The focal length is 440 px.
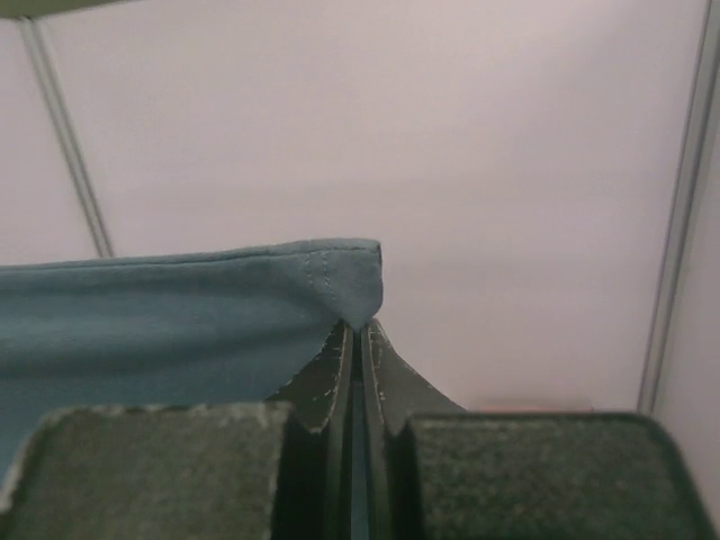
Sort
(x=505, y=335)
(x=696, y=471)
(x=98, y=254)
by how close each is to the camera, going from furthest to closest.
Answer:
(x=98, y=254)
(x=505, y=335)
(x=696, y=471)

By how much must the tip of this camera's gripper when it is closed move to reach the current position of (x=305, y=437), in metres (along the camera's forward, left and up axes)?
(-0.108, 0.004, 0.002)

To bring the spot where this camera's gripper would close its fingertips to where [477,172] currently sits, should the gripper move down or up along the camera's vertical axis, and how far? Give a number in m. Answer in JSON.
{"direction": "up", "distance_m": 0.201}

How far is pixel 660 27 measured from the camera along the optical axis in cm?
62.8

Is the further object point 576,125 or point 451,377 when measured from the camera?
point 451,377

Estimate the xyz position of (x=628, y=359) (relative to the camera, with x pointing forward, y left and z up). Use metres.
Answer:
(0.828, -0.508, -0.159)

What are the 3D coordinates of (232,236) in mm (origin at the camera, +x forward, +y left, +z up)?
(979, 288, 87)

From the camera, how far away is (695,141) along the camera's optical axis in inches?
25.94

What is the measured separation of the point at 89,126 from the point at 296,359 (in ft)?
3.47

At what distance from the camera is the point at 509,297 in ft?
2.79

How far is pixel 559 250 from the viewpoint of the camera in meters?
0.79

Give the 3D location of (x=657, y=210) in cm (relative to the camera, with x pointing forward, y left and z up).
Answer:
(71.7, -48.9, 10.7)

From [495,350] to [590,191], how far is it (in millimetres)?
357

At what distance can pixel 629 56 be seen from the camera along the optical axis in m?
0.65

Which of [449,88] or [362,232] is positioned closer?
[449,88]

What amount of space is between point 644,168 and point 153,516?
2.753 feet

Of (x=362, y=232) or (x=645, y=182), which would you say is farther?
(x=362, y=232)

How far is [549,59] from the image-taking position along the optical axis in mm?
680

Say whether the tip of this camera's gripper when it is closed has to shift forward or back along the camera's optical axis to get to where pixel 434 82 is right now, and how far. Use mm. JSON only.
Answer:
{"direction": "forward", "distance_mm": 589}

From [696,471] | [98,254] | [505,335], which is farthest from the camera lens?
[98,254]

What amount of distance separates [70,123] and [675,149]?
119.5 cm

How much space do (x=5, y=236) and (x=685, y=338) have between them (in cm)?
152.4

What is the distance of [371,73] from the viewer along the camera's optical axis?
0.76 meters

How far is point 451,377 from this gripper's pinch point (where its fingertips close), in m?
0.86

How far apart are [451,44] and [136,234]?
0.82 metres

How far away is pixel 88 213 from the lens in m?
1.05

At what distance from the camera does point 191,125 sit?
0.90 m
